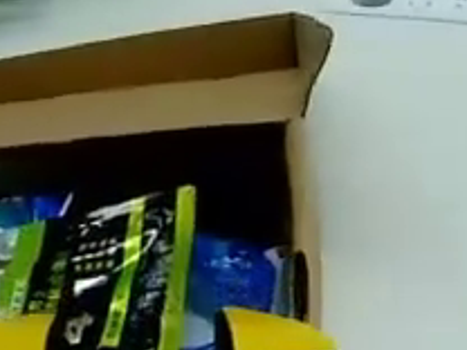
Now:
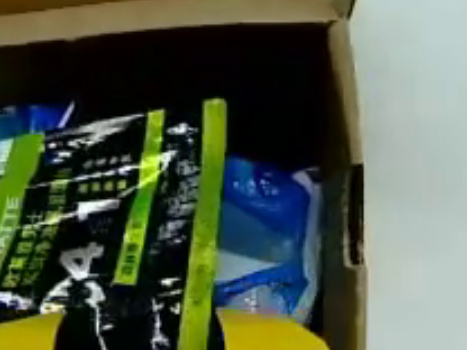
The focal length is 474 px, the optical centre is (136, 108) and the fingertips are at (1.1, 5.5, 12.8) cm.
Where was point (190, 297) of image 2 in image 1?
out of view
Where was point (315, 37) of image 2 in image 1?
[276, 131]
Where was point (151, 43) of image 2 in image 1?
[134, 145]
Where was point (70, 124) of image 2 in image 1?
[68, 213]
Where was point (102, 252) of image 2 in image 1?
[92, 320]
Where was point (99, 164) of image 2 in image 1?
[91, 247]
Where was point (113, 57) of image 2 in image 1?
[104, 149]
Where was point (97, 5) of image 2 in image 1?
[93, 93]
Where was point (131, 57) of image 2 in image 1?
[119, 150]
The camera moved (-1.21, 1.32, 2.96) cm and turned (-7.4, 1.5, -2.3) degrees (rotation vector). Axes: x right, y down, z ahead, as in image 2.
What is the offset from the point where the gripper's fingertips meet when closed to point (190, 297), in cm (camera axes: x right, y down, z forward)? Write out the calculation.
Match in image 1: out of view, so can't triangulate
Depth by eye ≈ 11.6 cm
Right of the camera ≈ 1.4 cm
Down from the camera ≈ 4.9 cm
From the fingertips = (right, down, depth) - fingertips = (1.4, 4.9, 11.6) - (1.1, 5.5, 12.8) = (0.3, -0.6, -1.2) cm
Would closing now pinch that exact spot? yes
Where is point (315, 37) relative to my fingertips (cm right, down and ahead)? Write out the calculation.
Match in image 1: (276, 131)
Lens distortion: too large to triangulate
Depth by eye ≈ 15.6 cm
Right of the camera ≈ 6.2 cm
Down from the camera ≈ -2.5 cm
From the fingertips = (right, down, depth) - fingertips = (6.2, -2.5, 15.6) - (1.1, 5.5, 12.8) = (5.1, -8.0, 2.8) cm
Would closing now pinch that exact spot? no
